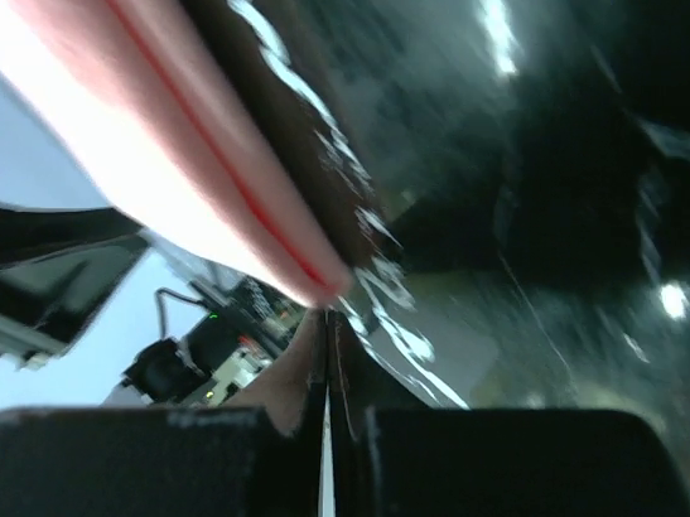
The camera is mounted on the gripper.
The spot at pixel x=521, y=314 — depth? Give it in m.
0.092 m
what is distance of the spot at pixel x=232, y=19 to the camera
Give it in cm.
8.5 cm
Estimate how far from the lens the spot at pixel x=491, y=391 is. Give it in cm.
13.8 cm
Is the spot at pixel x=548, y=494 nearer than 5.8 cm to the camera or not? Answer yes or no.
yes
